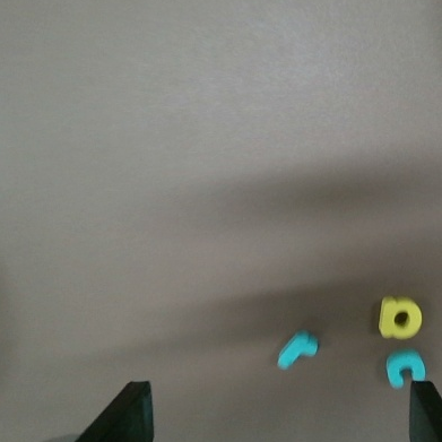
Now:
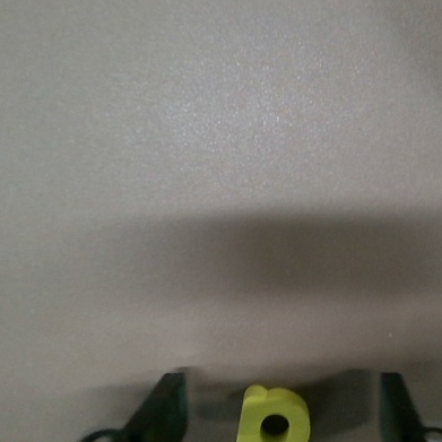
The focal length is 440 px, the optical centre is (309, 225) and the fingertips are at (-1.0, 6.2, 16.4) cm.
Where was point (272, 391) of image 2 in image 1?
[398, 298]
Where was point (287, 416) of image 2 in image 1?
[408, 311]
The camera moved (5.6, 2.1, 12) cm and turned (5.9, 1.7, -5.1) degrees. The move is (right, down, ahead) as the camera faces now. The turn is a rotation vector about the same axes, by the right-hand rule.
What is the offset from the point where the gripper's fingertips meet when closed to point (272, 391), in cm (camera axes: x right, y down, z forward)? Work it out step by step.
Match in image 1: (398, 298)
Lens distortion: small
Without the rotation = (398, 298) rotated by (-5.9, -1.7, 5.1) degrees = (377, 352)
Parallax in x = 377 - 272 = 105 px
Pixels from centre = 377 - 309 = 68 px
Depth = (focal length * move right - pixels from centre * move ahead) / parallax = (440 * 5.6 - 68 * 12) / 105 = (2464 - 816) / 105 = 1648 / 105 = 15.7 cm
Right of the camera = (x - centre x) * depth / focal length = (272 - 309) * 15.7 / 440 = -1.3 cm
Down from the camera = (y - centre y) * depth / focal length = (391 - 225) * 15.7 / 440 = 5.9 cm
From the fingertips = (right, down, depth) - fingertips = (-1.3, 5.9, 15.7) - (-1.0, 6.2, 16.4) = (-0.3, -0.3, -0.7) cm
Between the fingers? yes
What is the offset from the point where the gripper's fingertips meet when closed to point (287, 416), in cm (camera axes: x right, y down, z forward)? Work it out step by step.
Match in image 1: (408, 311)
Lens distortion: small
Without the rotation = (408, 311) rotated by (-5.9, -1.7, 5.1) degrees = (387, 367)
Parallax in x = 387 - 287 = 100 px
Pixels from centre = 387 - 309 = 78 px
Depth = (focal length * move right - pixels from centre * move ahead) / parallax = (440 * 5.6 - 78 * 12) / 100 = (2464 - 936) / 100 = 1528 / 100 = 15.3 cm
Right of the camera = (x - centre x) * depth / focal length = (287 - 309) * 15.3 / 440 = -0.8 cm
Down from the camera = (y - centre y) * depth / focal length = (416 - 225) * 15.3 / 440 = 6.6 cm
From the fingertips = (right, down, depth) - fingertips = (-0.8, 6.6, 15.3) - (-1.0, 6.2, 16.4) = (0.2, 0.4, -1.1) cm
Between the fingers? yes
